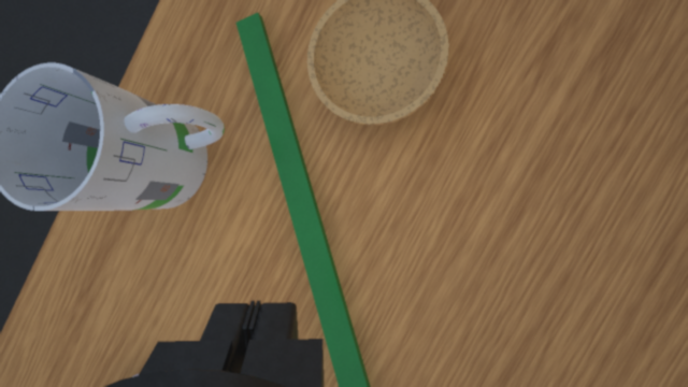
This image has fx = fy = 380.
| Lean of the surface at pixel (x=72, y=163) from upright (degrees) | 2 |
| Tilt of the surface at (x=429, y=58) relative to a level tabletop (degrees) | 39 |
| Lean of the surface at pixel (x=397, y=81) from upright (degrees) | 90 |
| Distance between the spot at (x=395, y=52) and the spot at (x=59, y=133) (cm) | 22.8 |
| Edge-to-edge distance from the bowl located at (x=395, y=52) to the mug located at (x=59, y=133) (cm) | 6.2 |
